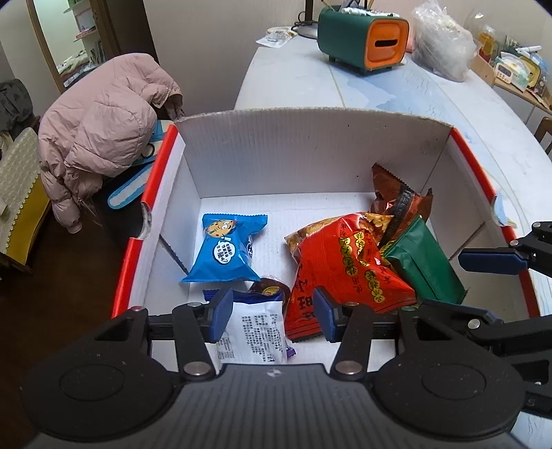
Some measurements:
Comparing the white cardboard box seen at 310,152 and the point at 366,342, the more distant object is the white cardboard box seen at 310,152.
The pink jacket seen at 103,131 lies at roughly 583 millimetres from the camera.
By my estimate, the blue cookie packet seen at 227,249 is 215 millimetres from the camera.
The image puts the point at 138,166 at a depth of 752 millimetres.
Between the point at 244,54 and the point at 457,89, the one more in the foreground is the point at 457,89.
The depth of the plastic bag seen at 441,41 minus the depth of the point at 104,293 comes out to -511 millimetres.
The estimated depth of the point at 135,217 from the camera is 666 millimetres.
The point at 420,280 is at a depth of 162 millimetres.
